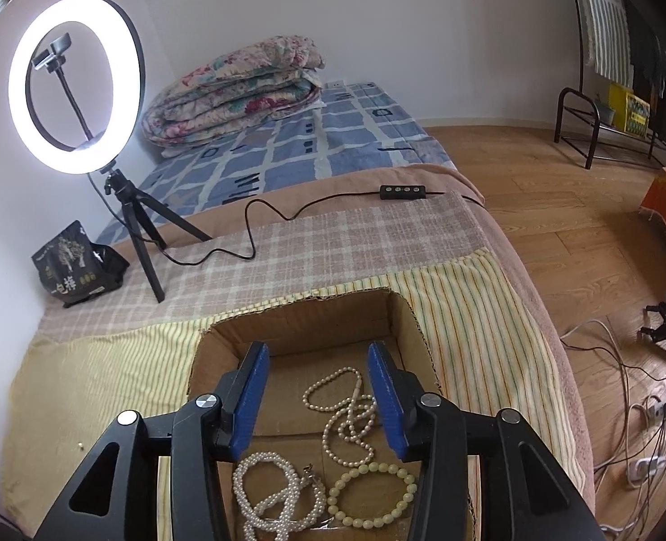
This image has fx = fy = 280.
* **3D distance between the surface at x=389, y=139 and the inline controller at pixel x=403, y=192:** 28 centimeters.
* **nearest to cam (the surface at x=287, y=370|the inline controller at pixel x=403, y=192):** The surface at x=287, y=370.
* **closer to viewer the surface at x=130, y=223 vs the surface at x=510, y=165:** The surface at x=130, y=223.
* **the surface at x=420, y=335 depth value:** 17 centimeters.
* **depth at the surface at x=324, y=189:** 44 centimeters.
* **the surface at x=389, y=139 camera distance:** 59 centimeters.
